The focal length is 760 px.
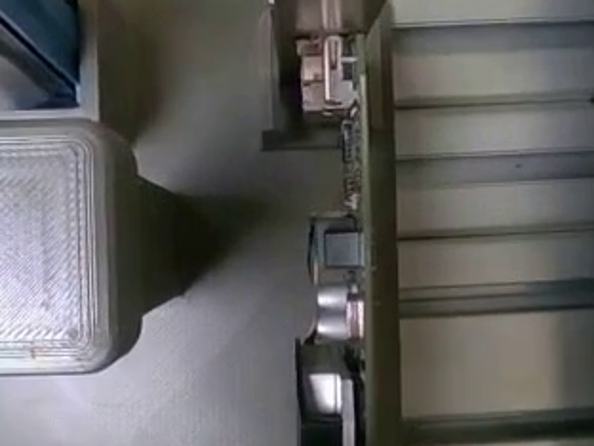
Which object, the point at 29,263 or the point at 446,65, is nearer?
the point at 29,263

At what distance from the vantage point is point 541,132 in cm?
23.0

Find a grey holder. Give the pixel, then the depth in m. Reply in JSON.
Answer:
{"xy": [179, 382], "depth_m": 0.219}

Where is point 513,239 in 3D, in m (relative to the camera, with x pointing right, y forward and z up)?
(0.065, 0.229, -0.005)

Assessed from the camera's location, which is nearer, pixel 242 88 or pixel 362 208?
pixel 362 208

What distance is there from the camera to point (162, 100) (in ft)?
0.72

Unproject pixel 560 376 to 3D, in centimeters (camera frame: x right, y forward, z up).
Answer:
(8.0, 22.8, -4.7)

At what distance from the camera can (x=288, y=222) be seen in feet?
0.72

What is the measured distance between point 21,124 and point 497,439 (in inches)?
7.35

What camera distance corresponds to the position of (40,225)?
0.08m

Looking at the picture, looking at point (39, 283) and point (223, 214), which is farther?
point (223, 214)

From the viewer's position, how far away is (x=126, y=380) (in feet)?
0.71

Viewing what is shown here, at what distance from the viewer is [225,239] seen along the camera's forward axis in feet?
0.72

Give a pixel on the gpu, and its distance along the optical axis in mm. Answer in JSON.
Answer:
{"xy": [355, 267], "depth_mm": 148}

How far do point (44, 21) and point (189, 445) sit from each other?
0.12 meters

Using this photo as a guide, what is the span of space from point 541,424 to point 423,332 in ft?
0.15

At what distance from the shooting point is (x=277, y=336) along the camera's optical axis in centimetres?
22.0

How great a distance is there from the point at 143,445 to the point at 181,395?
0.061ft

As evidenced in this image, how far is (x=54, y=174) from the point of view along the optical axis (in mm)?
83
